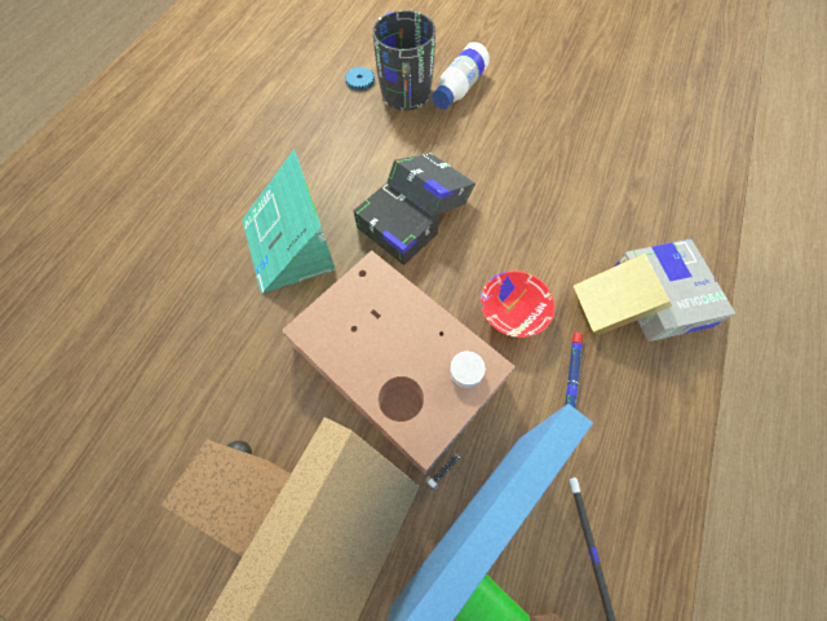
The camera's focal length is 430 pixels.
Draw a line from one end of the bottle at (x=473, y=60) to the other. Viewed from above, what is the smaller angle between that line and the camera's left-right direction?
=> Approx. 58°
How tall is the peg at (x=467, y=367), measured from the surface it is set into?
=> Approx. 0.5 inches
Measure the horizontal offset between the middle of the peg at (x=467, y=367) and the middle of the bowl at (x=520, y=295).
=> Approx. 4.3 inches
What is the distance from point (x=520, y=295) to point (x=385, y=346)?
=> Approx. 7.1 inches
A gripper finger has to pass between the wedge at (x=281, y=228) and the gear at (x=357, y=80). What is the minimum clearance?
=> Approx. 8.6 inches
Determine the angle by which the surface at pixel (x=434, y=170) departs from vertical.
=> Approx. 59°
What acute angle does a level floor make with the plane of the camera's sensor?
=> Approx. 25°
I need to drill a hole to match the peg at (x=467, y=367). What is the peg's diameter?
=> Approx. 1.3 inches
